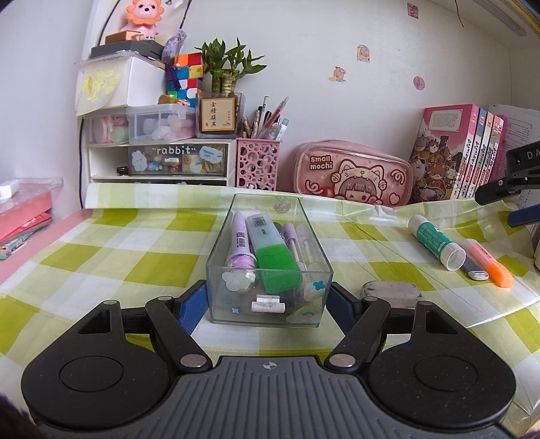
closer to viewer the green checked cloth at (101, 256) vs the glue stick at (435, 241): the green checked cloth
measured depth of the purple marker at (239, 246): 178 mm
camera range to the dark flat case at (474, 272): 218 mm
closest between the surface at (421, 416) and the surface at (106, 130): the surface at (421, 416)
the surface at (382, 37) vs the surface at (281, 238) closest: the surface at (281, 238)
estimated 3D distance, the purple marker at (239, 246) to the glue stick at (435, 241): 236 mm
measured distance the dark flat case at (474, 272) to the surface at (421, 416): 275 mm
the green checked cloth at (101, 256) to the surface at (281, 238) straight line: 179 mm
